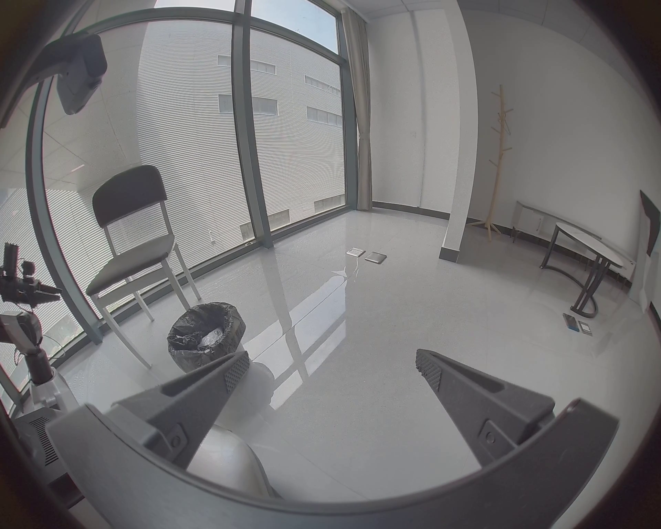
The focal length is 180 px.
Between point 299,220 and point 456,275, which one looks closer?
point 456,275

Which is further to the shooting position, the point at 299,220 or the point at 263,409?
the point at 299,220

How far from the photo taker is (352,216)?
2197mm

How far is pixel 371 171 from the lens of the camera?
219.2 centimetres

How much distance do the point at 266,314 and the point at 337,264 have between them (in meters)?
0.583

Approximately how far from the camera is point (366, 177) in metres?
2.208

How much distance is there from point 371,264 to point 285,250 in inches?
27.62

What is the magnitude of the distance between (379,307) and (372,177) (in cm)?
220.0

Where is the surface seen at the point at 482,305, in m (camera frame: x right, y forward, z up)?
(0.830, 0.766, -0.222)

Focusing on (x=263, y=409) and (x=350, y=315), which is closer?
(x=263, y=409)

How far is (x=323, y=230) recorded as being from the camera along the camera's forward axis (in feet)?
5.936

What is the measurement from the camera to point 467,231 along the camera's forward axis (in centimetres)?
169.4

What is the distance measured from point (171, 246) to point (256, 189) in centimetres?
85.5

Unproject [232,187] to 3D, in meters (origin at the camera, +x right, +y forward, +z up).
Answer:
(-0.771, 1.246, 0.612)

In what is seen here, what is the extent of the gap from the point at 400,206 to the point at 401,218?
402mm

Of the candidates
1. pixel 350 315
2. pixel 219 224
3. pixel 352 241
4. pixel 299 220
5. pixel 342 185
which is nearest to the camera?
pixel 350 315

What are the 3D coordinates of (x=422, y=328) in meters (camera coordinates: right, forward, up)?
(0.412, 0.708, -0.282)

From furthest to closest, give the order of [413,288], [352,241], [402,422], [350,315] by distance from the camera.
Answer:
[352,241] → [413,288] → [350,315] → [402,422]

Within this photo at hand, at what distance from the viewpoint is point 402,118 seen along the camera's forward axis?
5.873 feet

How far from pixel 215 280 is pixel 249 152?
0.948 meters

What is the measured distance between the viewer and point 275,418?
1.421 ft

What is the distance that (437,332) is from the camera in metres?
0.676

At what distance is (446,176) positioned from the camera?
1.848 meters
